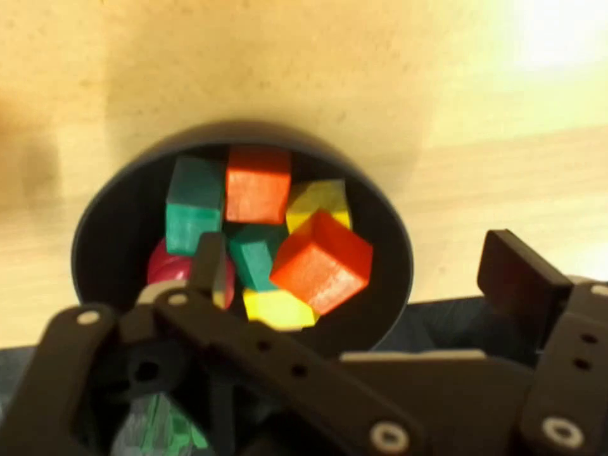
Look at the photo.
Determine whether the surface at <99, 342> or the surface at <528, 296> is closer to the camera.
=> surface at <99, 342>
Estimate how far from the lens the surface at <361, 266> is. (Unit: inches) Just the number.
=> 8.7
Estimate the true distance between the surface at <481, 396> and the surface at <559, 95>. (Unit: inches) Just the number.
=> 8.6
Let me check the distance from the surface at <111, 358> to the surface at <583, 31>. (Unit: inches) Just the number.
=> 10.1
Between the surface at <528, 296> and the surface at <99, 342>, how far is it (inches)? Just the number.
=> 4.5
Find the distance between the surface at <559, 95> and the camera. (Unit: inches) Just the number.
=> 9.9
